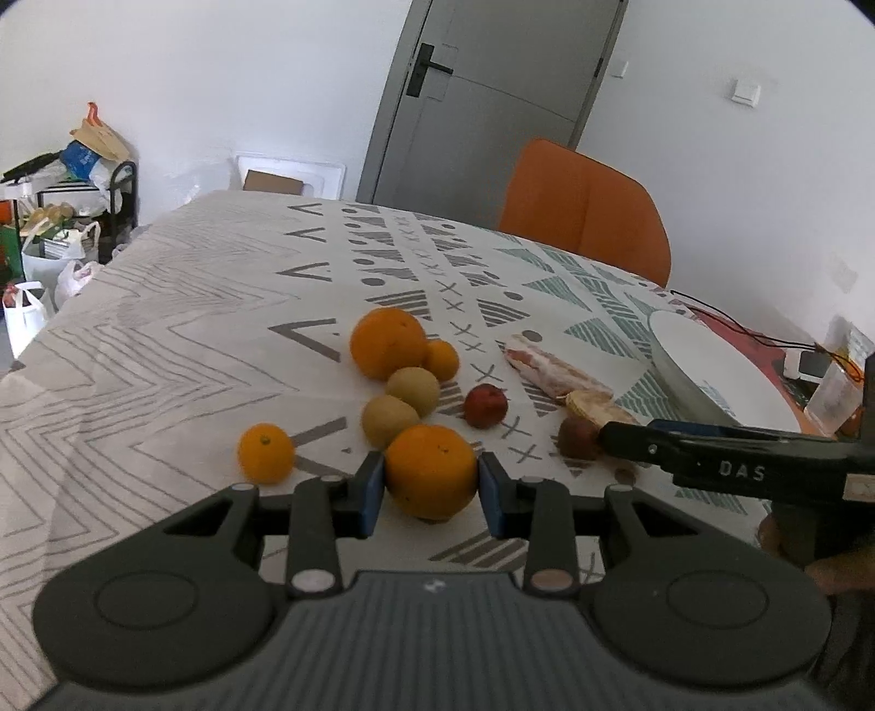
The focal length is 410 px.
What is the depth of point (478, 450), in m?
0.210
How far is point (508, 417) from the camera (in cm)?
23.7
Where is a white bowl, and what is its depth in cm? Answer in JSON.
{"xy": [712, 381], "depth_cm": 36.7}
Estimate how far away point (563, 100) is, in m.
1.457
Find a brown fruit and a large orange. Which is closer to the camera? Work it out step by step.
Brown fruit: pixel (484, 403), depth ~ 21.8 cm
Large orange: pixel (430, 462), depth ~ 13.0 cm
Depths: 13.0 < 21.8
Closer: large orange
